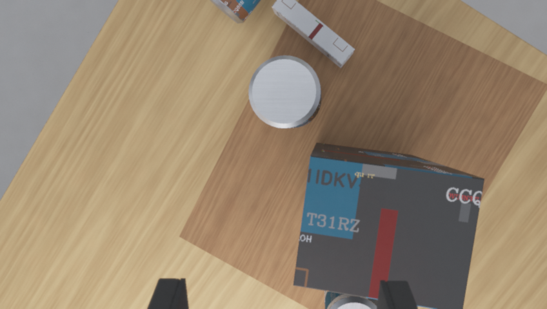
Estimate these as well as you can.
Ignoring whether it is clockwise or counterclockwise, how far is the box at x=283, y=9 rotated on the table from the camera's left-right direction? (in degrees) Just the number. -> 40
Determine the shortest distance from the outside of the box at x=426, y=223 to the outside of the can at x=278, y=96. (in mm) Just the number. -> 24
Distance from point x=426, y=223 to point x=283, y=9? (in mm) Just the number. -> 296
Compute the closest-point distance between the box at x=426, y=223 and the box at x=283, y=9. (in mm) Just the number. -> 89
